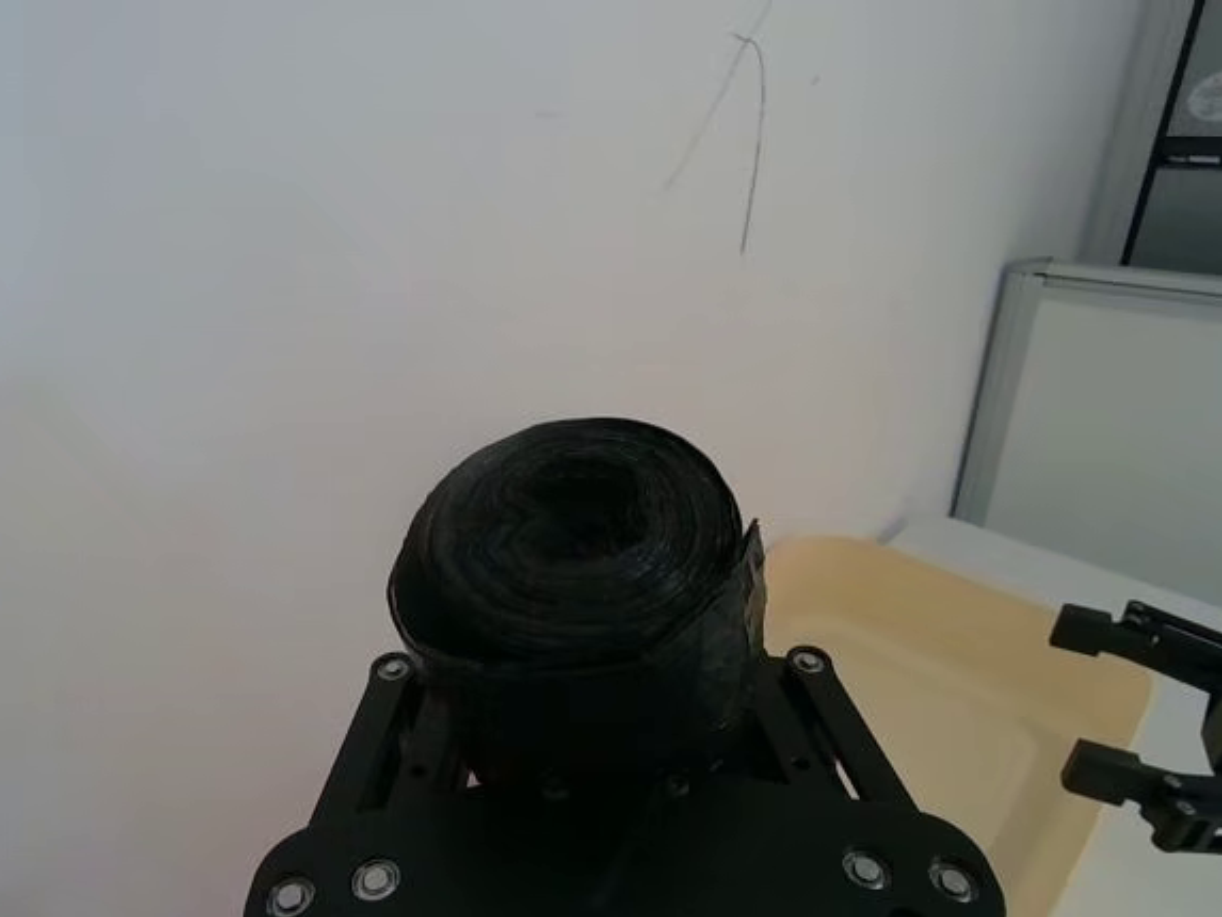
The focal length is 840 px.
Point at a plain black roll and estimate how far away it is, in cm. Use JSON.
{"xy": [576, 581], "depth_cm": 11.0}
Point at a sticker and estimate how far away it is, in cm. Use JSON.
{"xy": [1212, 97], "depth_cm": 87.1}
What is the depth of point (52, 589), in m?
0.262
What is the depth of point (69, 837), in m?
0.293
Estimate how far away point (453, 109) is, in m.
0.311
